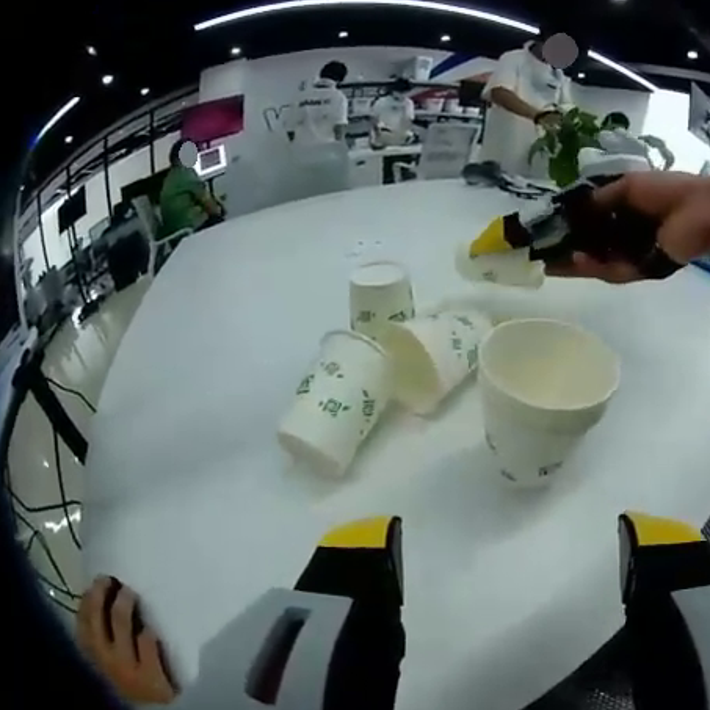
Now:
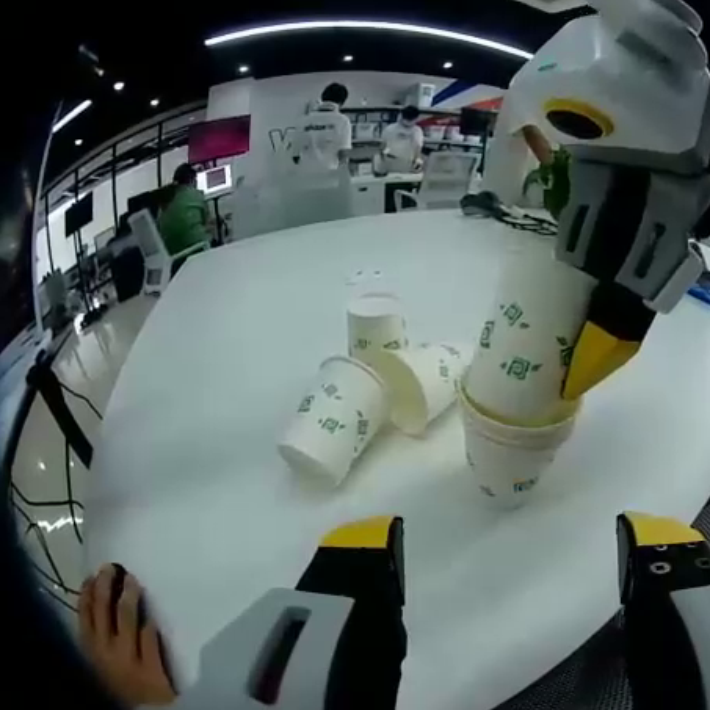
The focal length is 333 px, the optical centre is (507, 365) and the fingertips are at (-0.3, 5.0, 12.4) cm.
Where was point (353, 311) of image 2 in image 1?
[356, 280]
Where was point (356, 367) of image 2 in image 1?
[359, 341]
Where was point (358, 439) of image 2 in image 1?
[363, 422]
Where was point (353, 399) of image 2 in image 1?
[356, 376]
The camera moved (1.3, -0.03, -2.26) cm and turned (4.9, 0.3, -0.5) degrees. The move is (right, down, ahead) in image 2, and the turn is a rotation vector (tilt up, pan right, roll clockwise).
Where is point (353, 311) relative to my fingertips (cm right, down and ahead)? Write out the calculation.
Same point in image 1: (356, 280)
Lens distortion: too large to triangulate
Depth ≈ 27.5 cm
Right of the camera ≈ -13.9 cm
Down from the camera ≈ -4.9 cm
From the fingertips = (right, down, depth) − fingertips = (-13.9, -4.9, 27.5) − (-0.3, 5.0, 12.4) = (-13.6, -9.9, 15.1) cm
Between the fingers? no
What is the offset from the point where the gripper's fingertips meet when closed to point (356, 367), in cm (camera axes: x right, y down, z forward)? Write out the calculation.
Same point in image 1: (359, 341)
Lens distortion: small
With the camera's turn undone = (359, 341) rotated by (-4.9, -0.3, 0.5) degrees = (357, 368)
Shift in x = 357 − 356 = 1 px, too small to triangulate
Depth ≈ 23.7 cm
Right of the camera ≈ -11.6 cm
Down from the camera ≈ 0.1 cm
From the fingertips = (right, down, depth) − fingertips = (-11.6, 0.1, 23.7) − (-0.3, 5.0, 12.4) = (-11.3, -4.9, 11.3) cm
Between the fingers? no
